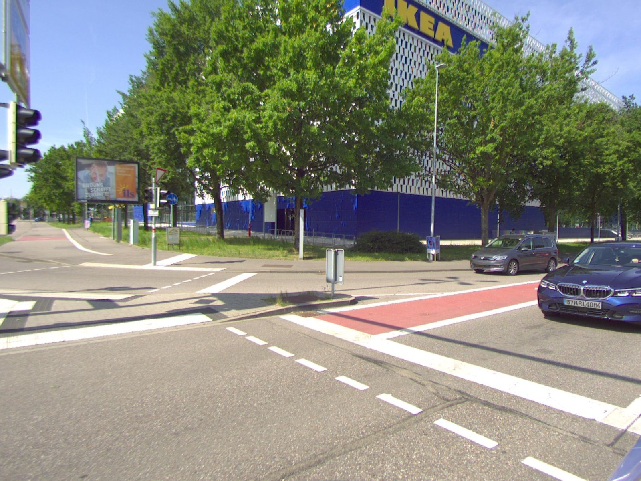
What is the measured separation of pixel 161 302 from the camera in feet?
27.0

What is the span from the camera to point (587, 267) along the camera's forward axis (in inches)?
274

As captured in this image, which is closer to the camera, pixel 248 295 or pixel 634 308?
pixel 634 308

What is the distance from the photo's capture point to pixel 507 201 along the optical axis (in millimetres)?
35300

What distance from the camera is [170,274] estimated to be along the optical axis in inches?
548

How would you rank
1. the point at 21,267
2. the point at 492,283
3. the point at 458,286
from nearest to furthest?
1. the point at 458,286
2. the point at 492,283
3. the point at 21,267

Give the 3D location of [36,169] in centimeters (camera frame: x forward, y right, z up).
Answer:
(7140, -4941, 1186)

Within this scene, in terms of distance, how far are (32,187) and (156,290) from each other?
7985cm

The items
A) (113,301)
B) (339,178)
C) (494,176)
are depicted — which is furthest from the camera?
(494,176)

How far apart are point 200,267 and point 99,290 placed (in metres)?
6.18

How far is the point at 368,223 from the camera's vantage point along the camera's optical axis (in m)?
38.2

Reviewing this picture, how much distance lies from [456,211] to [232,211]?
31.4 meters

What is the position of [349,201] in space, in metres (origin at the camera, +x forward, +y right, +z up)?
(38.07, 2.85, 3.58)

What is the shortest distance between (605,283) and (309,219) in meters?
37.5

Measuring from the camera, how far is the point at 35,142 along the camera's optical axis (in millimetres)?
6348

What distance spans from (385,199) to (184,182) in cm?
2057

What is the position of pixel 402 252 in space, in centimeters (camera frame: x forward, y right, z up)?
(2413, 502, -68)

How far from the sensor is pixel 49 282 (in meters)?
11.1

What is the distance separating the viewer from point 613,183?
33.5 metres

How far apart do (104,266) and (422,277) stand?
485 inches

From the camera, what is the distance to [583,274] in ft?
21.9

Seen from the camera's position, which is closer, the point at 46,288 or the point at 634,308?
the point at 634,308

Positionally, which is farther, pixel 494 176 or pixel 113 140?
pixel 113 140
